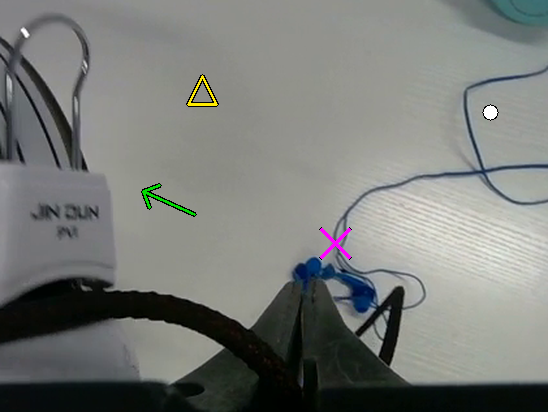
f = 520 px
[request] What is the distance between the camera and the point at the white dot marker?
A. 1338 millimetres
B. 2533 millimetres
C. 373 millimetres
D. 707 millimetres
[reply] C.
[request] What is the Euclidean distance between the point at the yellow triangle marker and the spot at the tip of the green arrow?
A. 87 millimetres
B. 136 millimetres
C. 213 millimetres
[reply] A.
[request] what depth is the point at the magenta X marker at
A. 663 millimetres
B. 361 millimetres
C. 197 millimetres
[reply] B.
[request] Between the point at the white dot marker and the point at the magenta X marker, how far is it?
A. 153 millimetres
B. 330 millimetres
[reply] A.
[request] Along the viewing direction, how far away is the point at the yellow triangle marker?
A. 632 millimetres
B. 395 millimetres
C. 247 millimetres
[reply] B.
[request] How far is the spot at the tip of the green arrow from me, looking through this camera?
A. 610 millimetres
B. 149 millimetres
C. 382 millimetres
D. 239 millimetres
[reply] C.
